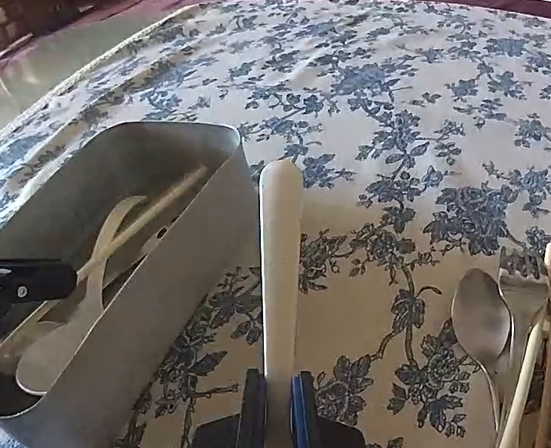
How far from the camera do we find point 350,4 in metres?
0.63

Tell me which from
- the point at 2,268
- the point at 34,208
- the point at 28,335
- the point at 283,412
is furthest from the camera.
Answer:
the point at 34,208

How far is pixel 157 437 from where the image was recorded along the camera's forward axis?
19.2 centimetres

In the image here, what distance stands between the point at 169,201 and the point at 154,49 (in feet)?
1.32

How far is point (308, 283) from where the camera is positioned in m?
0.25

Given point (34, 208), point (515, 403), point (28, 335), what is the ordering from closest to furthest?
point (515, 403), point (28, 335), point (34, 208)

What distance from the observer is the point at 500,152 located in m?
0.31

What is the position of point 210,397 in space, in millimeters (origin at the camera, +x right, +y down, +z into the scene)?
(-31, 80, 205)

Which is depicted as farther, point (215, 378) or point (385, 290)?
point (385, 290)

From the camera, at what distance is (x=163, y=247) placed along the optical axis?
210mm

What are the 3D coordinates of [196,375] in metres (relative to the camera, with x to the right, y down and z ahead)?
(-0.039, 0.073, 0.215)

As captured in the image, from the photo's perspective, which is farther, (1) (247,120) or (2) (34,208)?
(1) (247,120)

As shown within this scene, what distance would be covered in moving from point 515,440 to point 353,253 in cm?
13.5

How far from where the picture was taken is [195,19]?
0.70m

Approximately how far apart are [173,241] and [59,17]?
1.89 metres

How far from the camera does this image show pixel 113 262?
27.5cm

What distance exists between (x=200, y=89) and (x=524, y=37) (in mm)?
384

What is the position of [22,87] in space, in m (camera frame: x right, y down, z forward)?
(-0.416, -0.236, 0.668)

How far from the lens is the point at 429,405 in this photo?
18.2 cm

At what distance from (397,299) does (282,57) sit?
35.2cm

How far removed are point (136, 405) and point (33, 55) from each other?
2.949ft

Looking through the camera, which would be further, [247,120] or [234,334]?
[247,120]

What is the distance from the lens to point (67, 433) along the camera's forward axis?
16.9cm
